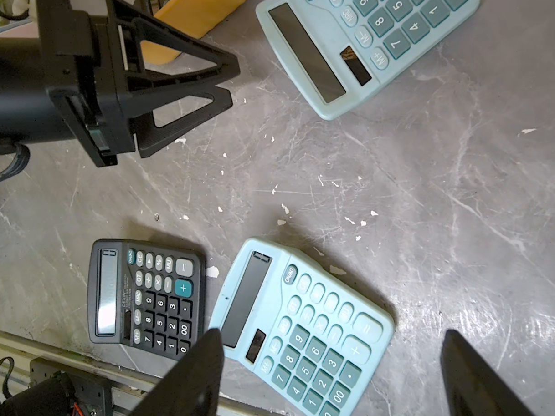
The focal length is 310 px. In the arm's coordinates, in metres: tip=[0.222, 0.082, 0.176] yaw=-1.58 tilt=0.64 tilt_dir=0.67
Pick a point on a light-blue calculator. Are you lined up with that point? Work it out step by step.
Light-blue calculator: pixel (304, 331)
Where the gripper would land if it went straight down: (414, 240)
Gap right in the picture ≈ -0.093 m
Gap up in the picture ≈ -0.080 m
Picture right, in the arm's axes = (cos(yaw), sin(yaw)) = (cos(-1.58), sin(-1.58)) = (-0.009, -1.000)
Picture up, in the arm's axes = (-sin(yaw), cos(yaw)) = (1.000, -0.009)
Move = gap right × picture right + gap up × picture up = -0.093 × (-0.009, -1.000) + (-0.080) × (1.000, -0.009) = (-0.079, 0.094) m
Goal = tip + move = (0.222, 0.082) + (-0.079, 0.094) = (0.143, 0.176) m
Distance to move = √((-0.079)² + 0.094²) = 0.123 m
Lined up (within 0.02 m)? 0.123 ≥ 0.02, so no
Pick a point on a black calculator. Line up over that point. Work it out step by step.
Black calculator: pixel (146, 287)
Where the gripper would land if it went straight down: (414, 240)
Gap right in the picture ≈ -0.305 m
Gap up in the picture ≈ -0.074 m
Picture right, in the arm's axes = (cos(yaw), sin(yaw)) = (cos(-1.58), sin(-1.58)) = (-0.009, -1.000)
Picture up, in the arm's axes = (-sin(yaw), cos(yaw)) = (1.000, -0.009)
Move = gap right × picture right + gap up × picture up = -0.305 × (-0.009, -1.000) + (-0.074) × (1.000, -0.009) = (-0.071, 0.306) m
Goal = tip + move = (0.222, 0.082) + (-0.071, 0.306) = (0.151, 0.388) m
Distance to move = √((-0.071)² + 0.306²) = 0.314 m
Lined up already (within 0.02 m)? 0.314 ≥ 0.02, so no
